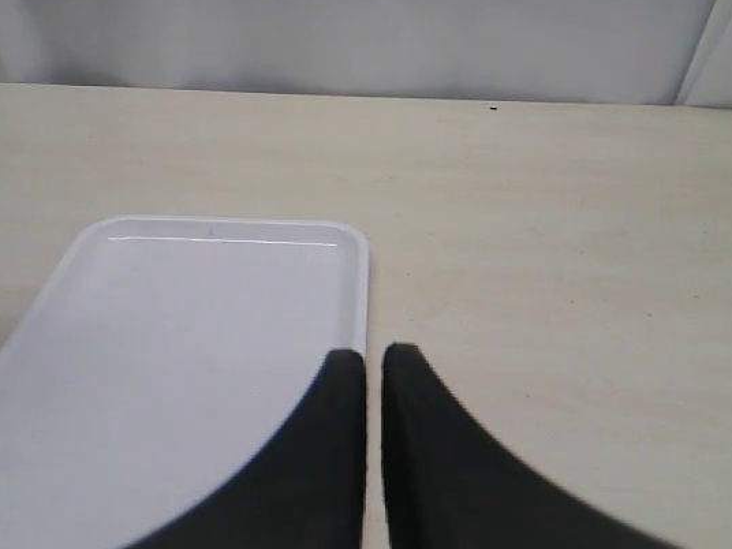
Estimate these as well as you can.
(1) How far away does the spot at pixel (525,114) sit from the point where this was shot, in centimeters?
Solution: 64.5
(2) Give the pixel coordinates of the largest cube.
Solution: No largest cube in view
(3) Give the pixel coordinates of the tray.
Solution: (157,374)
(4) Check which of the spot at pixel (32,495) and the spot at pixel (26,298) is farther from the camera.
Solution: spot at pixel (26,298)
